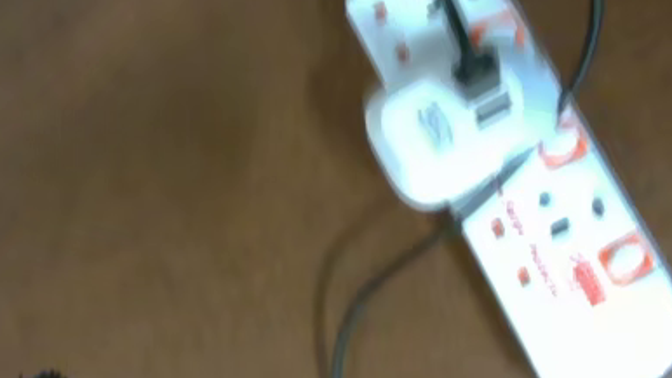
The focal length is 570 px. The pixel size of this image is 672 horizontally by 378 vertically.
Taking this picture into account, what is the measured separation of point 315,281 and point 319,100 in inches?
3.55

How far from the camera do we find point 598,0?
26.1cm

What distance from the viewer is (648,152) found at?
253mm

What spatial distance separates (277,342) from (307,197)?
73 mm

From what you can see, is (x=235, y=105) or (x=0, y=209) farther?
(x=0, y=209)

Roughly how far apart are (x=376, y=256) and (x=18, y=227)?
198mm

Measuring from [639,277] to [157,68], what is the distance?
0.253m

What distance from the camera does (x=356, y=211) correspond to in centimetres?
27.7

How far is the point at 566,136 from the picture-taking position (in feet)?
0.780

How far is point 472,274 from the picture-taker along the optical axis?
26.5 centimetres

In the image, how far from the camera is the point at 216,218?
29.1cm

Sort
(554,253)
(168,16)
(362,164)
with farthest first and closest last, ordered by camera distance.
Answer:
(168,16) > (362,164) > (554,253)

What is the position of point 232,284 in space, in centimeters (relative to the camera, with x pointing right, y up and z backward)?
(-5.2, -4.9, -28.7)

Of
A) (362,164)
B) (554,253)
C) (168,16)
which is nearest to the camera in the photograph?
(554,253)

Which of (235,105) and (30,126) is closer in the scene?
(235,105)

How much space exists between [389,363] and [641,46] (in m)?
0.190

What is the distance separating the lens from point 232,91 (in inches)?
11.57

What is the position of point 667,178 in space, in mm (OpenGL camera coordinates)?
(150, 5, -251)

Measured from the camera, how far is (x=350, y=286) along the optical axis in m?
0.275

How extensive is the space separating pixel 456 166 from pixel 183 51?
166 mm

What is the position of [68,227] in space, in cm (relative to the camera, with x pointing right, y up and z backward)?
(-14.4, -2.1, -30.7)

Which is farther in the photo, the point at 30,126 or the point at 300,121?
the point at 30,126

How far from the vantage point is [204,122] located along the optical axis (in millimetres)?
296
